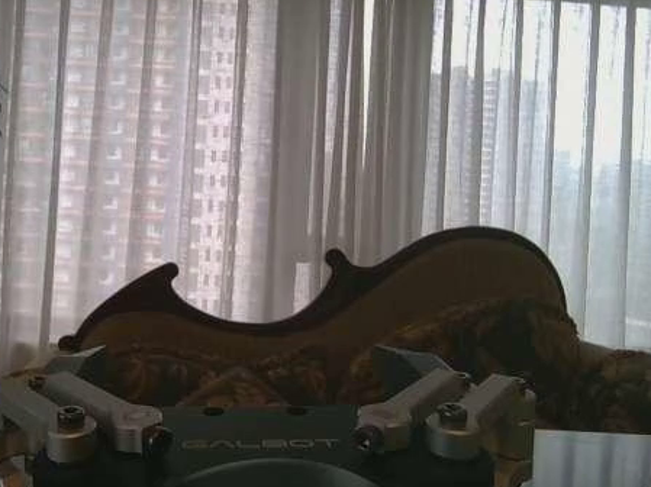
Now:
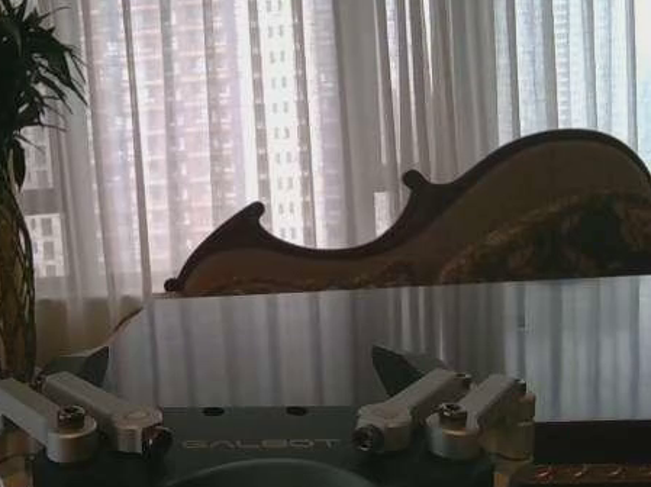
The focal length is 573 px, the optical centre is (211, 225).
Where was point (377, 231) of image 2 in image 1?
[295, 304]
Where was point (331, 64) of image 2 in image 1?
[267, 127]
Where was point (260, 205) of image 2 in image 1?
[174, 265]
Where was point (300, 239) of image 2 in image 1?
[215, 303]
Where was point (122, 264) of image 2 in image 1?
[20, 309]
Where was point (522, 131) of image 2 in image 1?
[445, 221]
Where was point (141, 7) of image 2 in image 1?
[79, 39]
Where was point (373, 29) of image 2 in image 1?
[312, 99]
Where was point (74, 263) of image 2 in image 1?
out of view
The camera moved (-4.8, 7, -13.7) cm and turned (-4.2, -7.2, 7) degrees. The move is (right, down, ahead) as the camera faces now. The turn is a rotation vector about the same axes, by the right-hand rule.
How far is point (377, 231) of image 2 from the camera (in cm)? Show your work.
In image 1: (295, 304)
Lens distortion: small
Corrected for the turn = (295, 304) rotated by (4.2, 7.2, -7) degrees = (376, 248)
Shift in y = 248 - 231 = 17 px
Pixels from centre = 248 - 225 = 23 px
Depth = (focal length * move down - pixels from centre * move ahead) / shift = (573 * 7 - 23 * (-13.7)) / 17 = (4011 - (-315.1)) / 17 = 4326.1 / 17 = 254.5 cm
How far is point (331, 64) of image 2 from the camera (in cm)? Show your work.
In image 1: (267, 127)
Lens distortion: small
Corrected for the turn = (267, 127) rotated by (4.2, 7.2, -7) degrees = (327, 70)
Shift in y = 70 - 64 = 6 px, too small to triangulate
Depth by eye ≈ 255.7 cm
